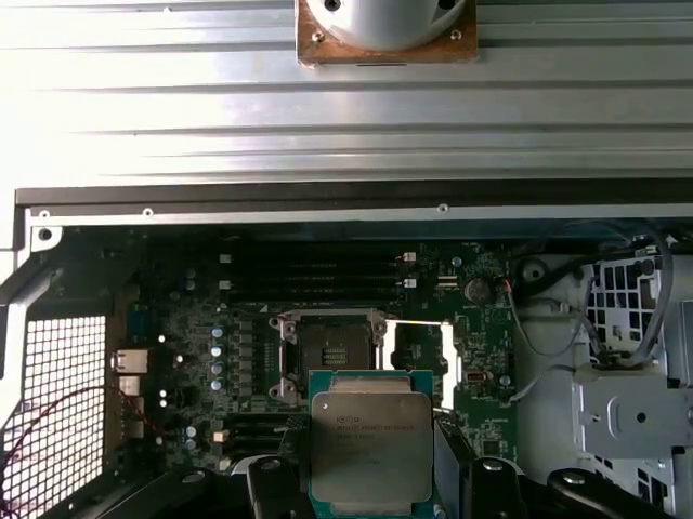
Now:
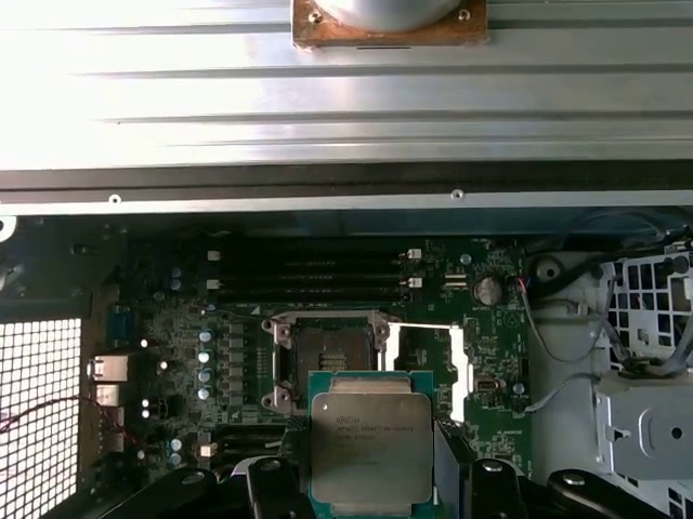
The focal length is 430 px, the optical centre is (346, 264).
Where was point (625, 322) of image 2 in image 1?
[602, 319]
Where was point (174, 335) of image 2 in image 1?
[189, 331]
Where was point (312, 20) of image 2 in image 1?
[315, 39]
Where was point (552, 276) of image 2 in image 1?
[537, 277]
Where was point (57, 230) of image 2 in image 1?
[90, 237]
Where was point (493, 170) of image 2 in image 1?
[473, 187]
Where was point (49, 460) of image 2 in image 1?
[79, 442]
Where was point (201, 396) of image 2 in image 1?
[214, 387]
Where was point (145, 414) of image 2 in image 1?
[163, 403]
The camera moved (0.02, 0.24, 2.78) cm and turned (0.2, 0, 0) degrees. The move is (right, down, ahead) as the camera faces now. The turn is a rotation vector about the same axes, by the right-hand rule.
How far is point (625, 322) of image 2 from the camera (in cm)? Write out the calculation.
In image 1: (602, 319)
Lens distortion: small
Corrected for the turn = (602, 319) rotated by (-0.2, 0, 0) degrees = (602, 321)
Disparity in x = 602 − 625 = -23 px
Pixels from centre = 602 − 346 = 256 px
Depth = (focal length × move right − pixels from centre × move ahead) / disparity = (430 × 0.02 − 256 × 2.78) / (-23) = (8.6 − 711.68) / (-23) = -703.08 / (-23) = 30.6 cm
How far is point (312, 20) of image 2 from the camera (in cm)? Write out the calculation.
In image 1: (315, 39)
Lens distortion: small
Corrected for the turn = (315, 39) rotated by (-0.2, 0, 0) degrees = (315, 41)
Disparity in y = 41 − 20 = 21 px
Pixels from centre = 41 − 264 = -223 px
Depth = (focal length × move down − pixels from centre × move ahead) / disparity = (430 × 0.24 − (-223) × 2.78) / 21 = (103.2 − (-619.94)) / 21 = 723.14 / 21 = 34.4 cm
